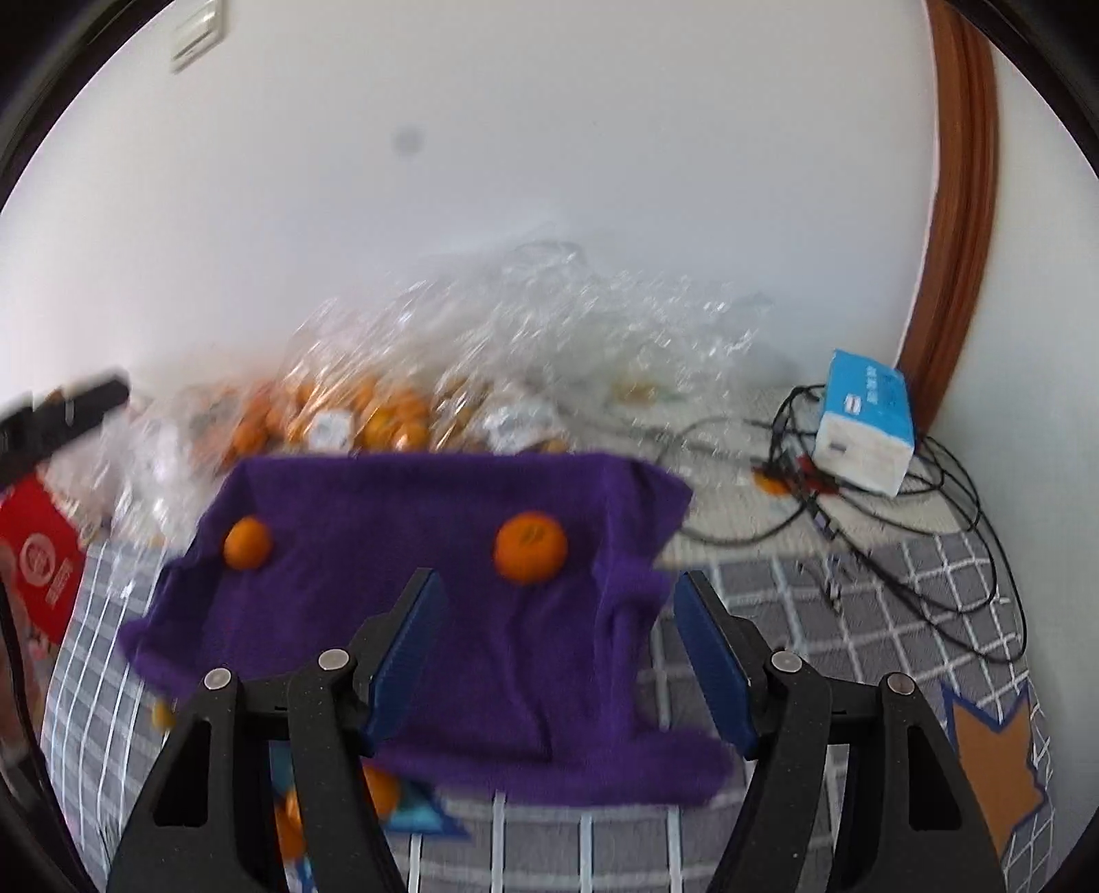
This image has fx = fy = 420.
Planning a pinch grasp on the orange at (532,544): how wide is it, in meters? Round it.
It measures about 0.04 m.
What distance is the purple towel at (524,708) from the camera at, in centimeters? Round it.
19 cm, roughly.
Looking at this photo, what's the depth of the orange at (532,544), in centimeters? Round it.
Its depth is about 24 cm.
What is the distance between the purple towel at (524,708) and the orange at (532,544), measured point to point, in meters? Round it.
That's roughly 0.09 m.
